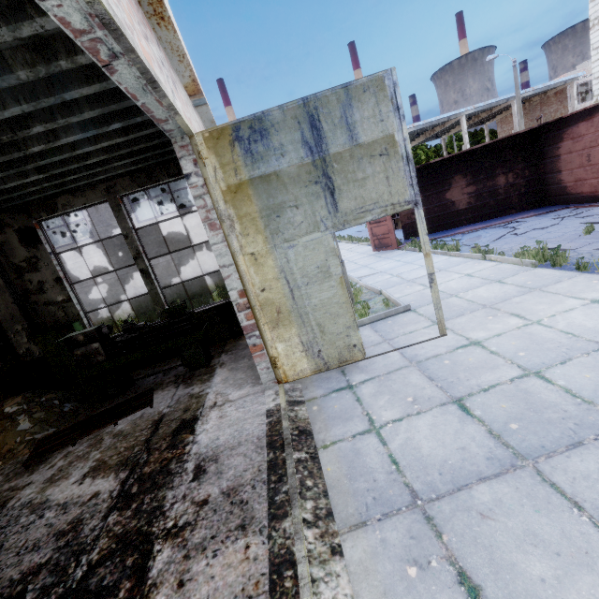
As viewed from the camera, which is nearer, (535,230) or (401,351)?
(401,351)

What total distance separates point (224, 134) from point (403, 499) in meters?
4.56

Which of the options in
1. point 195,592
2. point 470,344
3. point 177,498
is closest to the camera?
point 195,592

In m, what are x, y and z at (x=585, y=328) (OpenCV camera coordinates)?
(3.89, 0.40, 4.07)

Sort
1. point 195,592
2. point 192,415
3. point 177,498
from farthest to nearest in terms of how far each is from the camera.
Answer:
point 192,415 > point 177,498 > point 195,592

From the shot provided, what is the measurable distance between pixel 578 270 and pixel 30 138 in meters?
9.54

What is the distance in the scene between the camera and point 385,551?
2.26 metres

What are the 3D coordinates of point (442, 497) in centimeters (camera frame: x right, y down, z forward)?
(120, 166, 252)

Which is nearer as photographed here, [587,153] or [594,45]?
[587,153]

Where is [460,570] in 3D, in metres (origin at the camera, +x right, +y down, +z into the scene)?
(1.09, 1.83, 2.02)

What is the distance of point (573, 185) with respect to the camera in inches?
421

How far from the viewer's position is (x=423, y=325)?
5633 mm

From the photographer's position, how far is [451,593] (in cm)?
192

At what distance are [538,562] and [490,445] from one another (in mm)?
986

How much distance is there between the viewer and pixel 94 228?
52.8ft

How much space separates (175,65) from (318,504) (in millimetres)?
5666

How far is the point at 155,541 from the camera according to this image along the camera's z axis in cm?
283

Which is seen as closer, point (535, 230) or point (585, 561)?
point (585, 561)

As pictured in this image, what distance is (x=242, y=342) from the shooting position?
7.52m

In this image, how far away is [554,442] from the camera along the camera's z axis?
8.79ft

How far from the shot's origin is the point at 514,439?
2826 mm

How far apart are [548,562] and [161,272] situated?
1807 cm

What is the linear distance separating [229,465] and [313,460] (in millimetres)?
999
